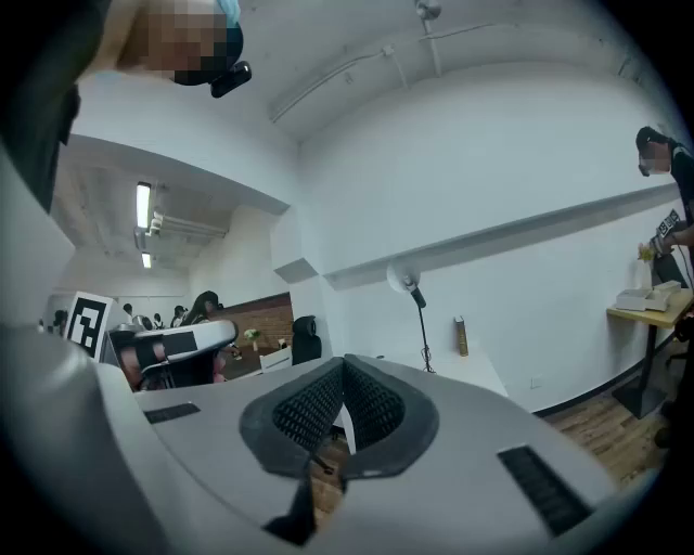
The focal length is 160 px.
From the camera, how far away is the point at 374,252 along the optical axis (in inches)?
45.84

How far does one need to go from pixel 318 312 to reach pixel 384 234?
0.833 metres

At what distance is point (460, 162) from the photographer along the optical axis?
0.854 meters

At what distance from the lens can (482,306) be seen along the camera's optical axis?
2.986 feet

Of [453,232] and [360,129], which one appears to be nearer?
[453,232]

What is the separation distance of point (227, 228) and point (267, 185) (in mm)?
2441

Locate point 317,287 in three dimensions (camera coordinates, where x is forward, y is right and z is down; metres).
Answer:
(1.398, -0.251, 0.109)

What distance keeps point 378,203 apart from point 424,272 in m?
0.615

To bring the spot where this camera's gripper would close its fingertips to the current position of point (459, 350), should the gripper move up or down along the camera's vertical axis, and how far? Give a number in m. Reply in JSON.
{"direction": "down", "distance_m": 0.458}

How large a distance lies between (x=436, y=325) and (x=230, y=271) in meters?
3.167

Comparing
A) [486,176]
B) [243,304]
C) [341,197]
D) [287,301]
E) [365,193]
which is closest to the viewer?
[486,176]

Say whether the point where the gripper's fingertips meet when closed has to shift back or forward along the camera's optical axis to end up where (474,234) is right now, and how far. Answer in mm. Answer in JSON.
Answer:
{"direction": "forward", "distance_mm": 768}

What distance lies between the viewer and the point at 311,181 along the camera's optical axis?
1.538 meters

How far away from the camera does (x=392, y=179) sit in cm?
111.0

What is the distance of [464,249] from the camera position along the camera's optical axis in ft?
3.233

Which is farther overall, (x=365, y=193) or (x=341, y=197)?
(x=341, y=197)

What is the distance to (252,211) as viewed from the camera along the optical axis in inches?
91.97

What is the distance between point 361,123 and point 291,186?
953 mm

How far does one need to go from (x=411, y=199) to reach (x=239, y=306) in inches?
116.87

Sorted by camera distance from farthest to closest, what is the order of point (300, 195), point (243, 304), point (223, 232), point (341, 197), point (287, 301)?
point (223, 232)
point (243, 304)
point (287, 301)
point (300, 195)
point (341, 197)

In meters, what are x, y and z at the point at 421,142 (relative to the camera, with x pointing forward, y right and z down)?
(0.987, 0.573, -1.014)

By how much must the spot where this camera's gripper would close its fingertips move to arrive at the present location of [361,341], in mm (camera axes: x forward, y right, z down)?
(1247, 140, 525)

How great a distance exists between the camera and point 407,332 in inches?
45.92

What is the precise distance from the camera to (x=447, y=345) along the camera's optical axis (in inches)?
39.73

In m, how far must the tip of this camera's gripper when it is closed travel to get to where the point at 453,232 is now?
1.087

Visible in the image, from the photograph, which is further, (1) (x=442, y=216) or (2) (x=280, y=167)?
(2) (x=280, y=167)

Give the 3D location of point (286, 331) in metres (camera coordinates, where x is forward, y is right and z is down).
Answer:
(1.941, -0.748, 0.706)
